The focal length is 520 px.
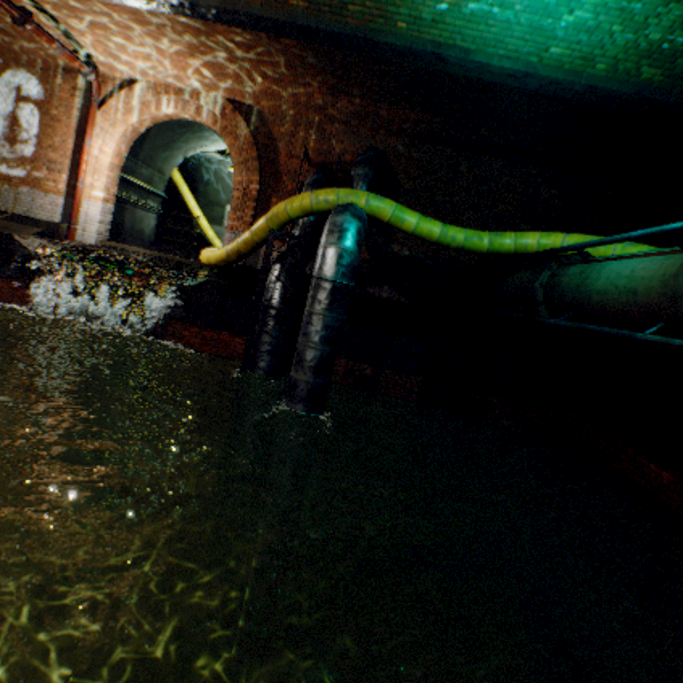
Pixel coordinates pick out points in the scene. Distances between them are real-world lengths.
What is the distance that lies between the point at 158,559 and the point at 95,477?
247 cm

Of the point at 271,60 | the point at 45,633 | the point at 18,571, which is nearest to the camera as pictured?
the point at 45,633

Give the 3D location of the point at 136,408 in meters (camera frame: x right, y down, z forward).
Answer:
(-4.39, 1.41, 10.78)

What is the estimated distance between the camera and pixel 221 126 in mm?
12338

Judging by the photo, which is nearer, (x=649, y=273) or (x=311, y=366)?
(x=649, y=273)

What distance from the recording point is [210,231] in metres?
21.7

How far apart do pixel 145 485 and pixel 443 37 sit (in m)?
9.84

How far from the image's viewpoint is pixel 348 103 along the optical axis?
445 inches

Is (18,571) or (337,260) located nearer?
(337,260)

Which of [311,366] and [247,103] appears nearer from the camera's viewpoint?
[311,366]

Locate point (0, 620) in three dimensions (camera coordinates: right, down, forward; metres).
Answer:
(-4.77, 3.89, 7.04)

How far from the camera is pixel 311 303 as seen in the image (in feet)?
24.6

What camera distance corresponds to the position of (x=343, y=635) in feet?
29.3

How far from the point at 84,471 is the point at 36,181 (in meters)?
7.32

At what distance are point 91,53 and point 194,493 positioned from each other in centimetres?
1018

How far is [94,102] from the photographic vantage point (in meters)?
12.0

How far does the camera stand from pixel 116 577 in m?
8.93

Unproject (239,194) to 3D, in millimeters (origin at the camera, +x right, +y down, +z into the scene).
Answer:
(-2557, -3624, 12533)

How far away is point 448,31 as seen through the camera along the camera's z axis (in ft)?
23.4

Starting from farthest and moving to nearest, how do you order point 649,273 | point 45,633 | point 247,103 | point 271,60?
point 247,103 > point 271,60 > point 45,633 > point 649,273

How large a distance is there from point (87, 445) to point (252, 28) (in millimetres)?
8854

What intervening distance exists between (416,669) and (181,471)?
5.82 metres

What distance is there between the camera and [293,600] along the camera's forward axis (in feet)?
30.9
